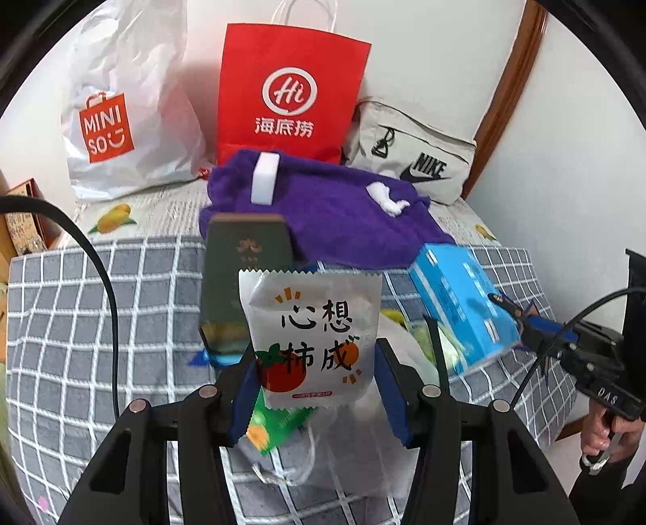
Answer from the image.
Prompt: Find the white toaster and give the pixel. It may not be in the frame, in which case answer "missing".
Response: missing

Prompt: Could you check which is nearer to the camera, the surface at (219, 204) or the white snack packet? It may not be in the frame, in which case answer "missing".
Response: white snack packet

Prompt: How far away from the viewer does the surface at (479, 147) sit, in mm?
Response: 572

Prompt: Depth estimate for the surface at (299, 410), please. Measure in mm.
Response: 161

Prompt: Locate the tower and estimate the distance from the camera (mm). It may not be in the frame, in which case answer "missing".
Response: missing

